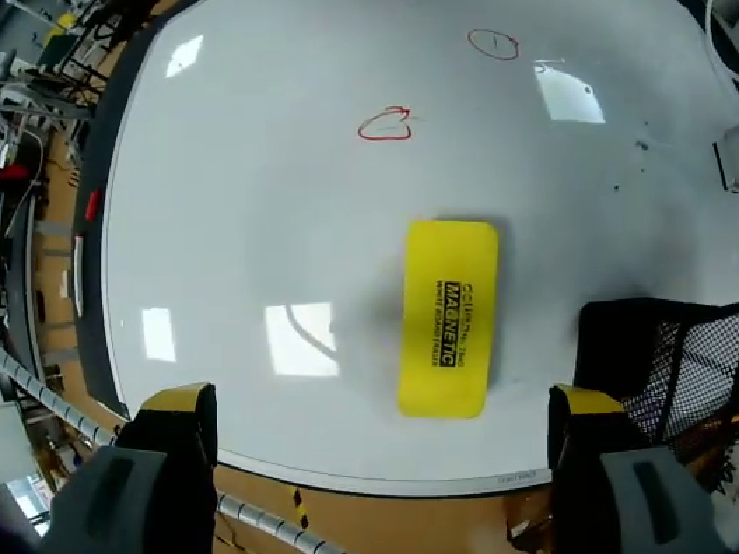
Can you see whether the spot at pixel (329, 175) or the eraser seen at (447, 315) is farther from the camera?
the spot at pixel (329, 175)
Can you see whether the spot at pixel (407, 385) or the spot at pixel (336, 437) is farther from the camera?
the spot at pixel (336, 437)
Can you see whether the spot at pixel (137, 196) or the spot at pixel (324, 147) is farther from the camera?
the spot at pixel (137, 196)
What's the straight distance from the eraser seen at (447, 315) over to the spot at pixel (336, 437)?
approx. 12.4 cm
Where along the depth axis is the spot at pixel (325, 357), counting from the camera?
approx. 19.1 cm
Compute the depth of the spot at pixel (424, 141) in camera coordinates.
approx. 17.6 cm
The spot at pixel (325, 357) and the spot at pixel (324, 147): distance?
approx. 14.4 cm
